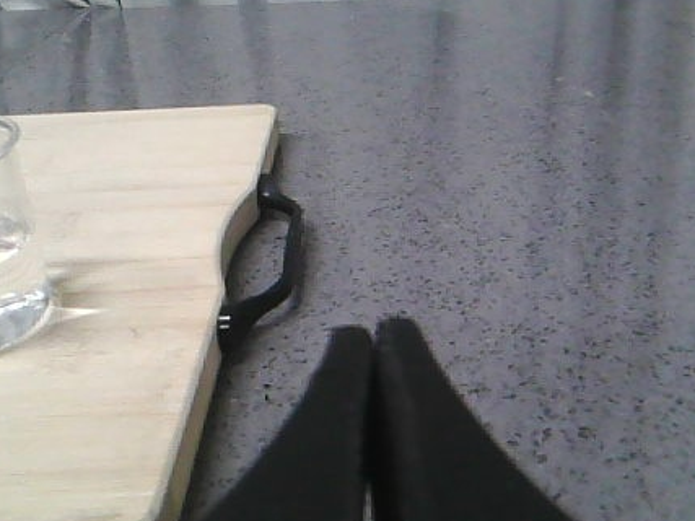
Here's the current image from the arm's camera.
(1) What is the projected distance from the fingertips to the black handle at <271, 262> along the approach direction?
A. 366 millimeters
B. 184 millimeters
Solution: B. 184 millimeters
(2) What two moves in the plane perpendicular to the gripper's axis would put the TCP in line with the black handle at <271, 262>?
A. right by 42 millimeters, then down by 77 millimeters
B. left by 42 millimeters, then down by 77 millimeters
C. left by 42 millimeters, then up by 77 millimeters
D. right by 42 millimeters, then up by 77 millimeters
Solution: B. left by 42 millimeters, then down by 77 millimeters
